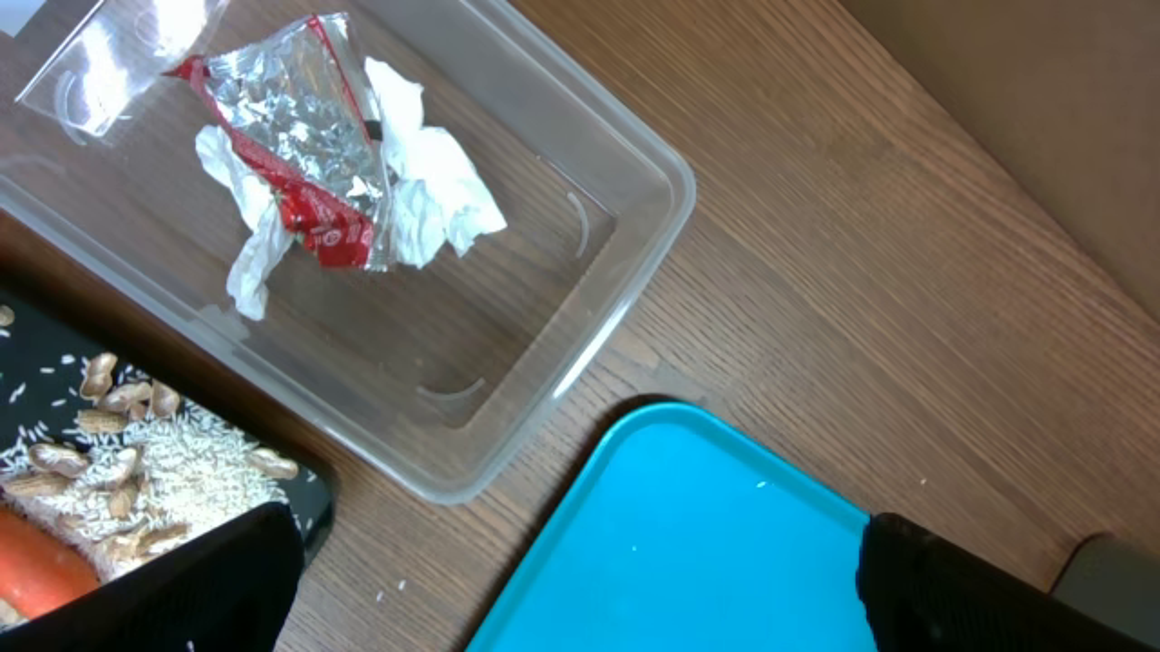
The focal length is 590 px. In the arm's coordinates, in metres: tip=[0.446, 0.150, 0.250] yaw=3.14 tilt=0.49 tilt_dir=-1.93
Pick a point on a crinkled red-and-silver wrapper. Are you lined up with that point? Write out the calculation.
Crinkled red-and-silver wrapper: at (283, 89)
Going straight down, the gripper lands at: (500, 385)
Gap right in the image ≈ -0.104 m
Gap up in the image ≈ 0.144 m
Image right, in the arm's axes = (cos(yaw), sin(yaw)) = (cos(3.14), sin(3.14)) = (-1.000, 0.002)
Image up, in the arm's axes = (-sin(yaw), cos(yaw)) = (-0.002, -1.000)
Move = gap right × image right + gap up × image up = -0.104 × (-1.000, 0.002) + 0.144 × (-0.002, -1.000) = (0.104, -0.144) m
Goal = tip + move = (0.446, 0.150) + (0.104, -0.144) = (0.550, 0.006) m
Distance to move = √(0.104² + (-0.144)²) = 0.178 m
Lined up (within 0.02 m)? 0.178 ≥ 0.02, so no
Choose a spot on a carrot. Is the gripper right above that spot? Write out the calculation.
Carrot: at (46, 573)
Going straight down, the gripper lands at: (500, 385)
Gap right in the image ≈ -0.220 m
Gap up in the image ≈ -0.087 m
Image right, in the arm's axes = (cos(yaw), sin(yaw)) = (cos(3.14), sin(3.14)) = (-1.000, 0.002)
Image up, in the arm's axes = (-sin(yaw), cos(yaw)) = (-0.002, -1.000)
Move = gap right × image right + gap up × image up = -0.220 × (-1.000, 0.002) + (-0.087) × (-0.002, -1.000) = (0.220, 0.087) m
Goal = tip + move = (0.446, 0.150) + (0.220, 0.087) = (0.666, 0.237) m
Distance to move = √(0.220² + 0.087²) = 0.237 m
Lined up (within 0.02 m)? 0.237 ≥ 0.02, so no
